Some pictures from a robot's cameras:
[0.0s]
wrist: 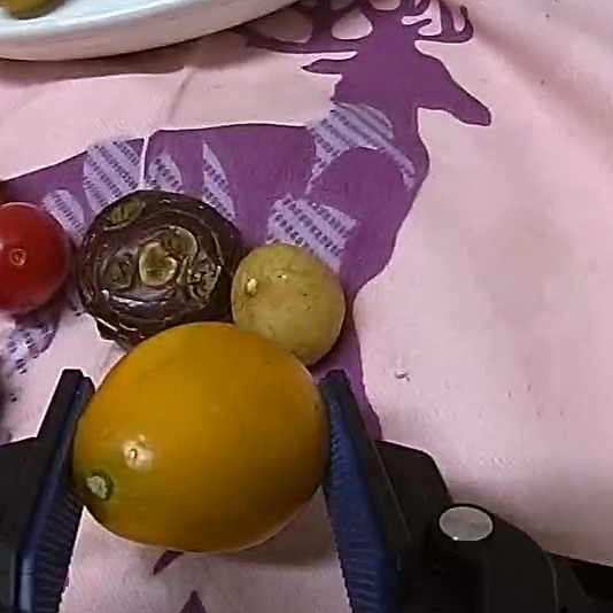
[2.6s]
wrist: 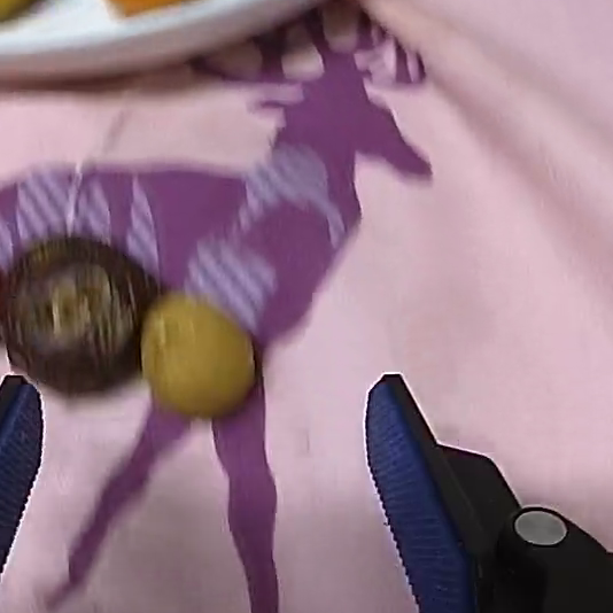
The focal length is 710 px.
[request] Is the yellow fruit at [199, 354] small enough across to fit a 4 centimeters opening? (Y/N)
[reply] Y.
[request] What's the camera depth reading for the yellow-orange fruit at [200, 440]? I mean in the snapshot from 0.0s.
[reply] About 9.2 centimeters.
